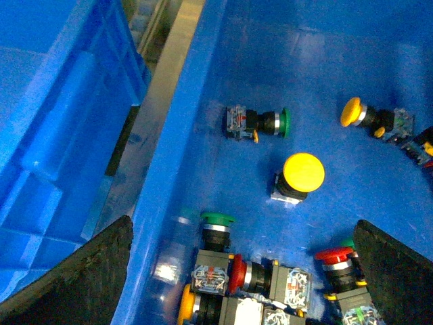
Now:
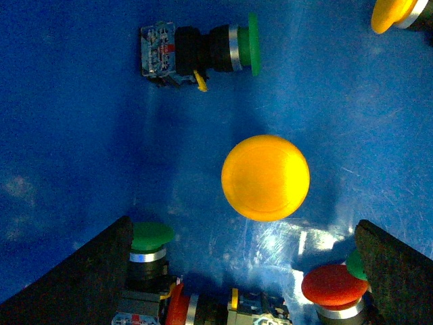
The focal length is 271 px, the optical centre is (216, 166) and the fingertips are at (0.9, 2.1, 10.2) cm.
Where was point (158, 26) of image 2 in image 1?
[237, 107]
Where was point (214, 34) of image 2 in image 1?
[266, 114]
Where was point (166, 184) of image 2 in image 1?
[228, 194]
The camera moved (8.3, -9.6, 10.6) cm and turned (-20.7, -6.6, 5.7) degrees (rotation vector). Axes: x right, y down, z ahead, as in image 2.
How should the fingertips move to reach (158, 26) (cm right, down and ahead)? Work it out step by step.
Match in image 1: (237, 107)
Lens distortion: small
Corrected for the turn = (237, 107) rotated by (20.7, 6.6, -5.7) degrees = (263, -16)
Disparity in x = 263 - 158 = 105 px
Pixels from centre = 263 - 216 = 47 px
Depth = (focal length · move right - pixels from centre · move ahead) / disparity = (271 · 8.3 - 47 · 10.6) / 105 = (2249.3 - 498.2) / 105 = 1751.1 / 105 = 16.7 cm
Right of the camera = (x - centre x) · depth / focal length = (158 - 216) · 16.7 / 271 = -3.6 cm
Down from the camera = (y - centre y) · depth / focal length = (26 - 166) · 16.7 / 271 = -8.6 cm
Offset = (right, down, depth) - fingertips = (-3.6, -8.6, 16.7) - (0.9, 2.1, 10.2) = (-4.5, -10.7, 6.5) cm
Between the fingers? no
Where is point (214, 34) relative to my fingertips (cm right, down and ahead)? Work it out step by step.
Match in image 1: (266, 114)
Lens distortion: small
Corrected for the turn = (266, 114) rotated by (20.7, 6.6, -5.7) degrees = (298, -12)
Disparity in x = 298 - 214 = 84 px
Pixels from centre = 298 - 216 = 82 px
Depth = (focal length · move right - pixels from centre · move ahead) / disparity = (271 · 8.3 - 82 · 10.6) / 84 = (2249.3 - 869.2) / 84 = 1380.1 / 84 = 16.4 cm
Right of the camera = (x - centre x) · depth / focal length = (214 - 216) · 16.4 / 271 = -0.1 cm
Down from the camera = (y - centre y) · depth / focal length = (34 - 166) · 16.4 / 271 = -8.0 cm
Offset = (right, down, depth) - fingertips = (-0.1, -8.0, 16.4) - (0.9, 2.1, 10.2) = (-1.0, -10.1, 6.2) cm
Between the fingers? no
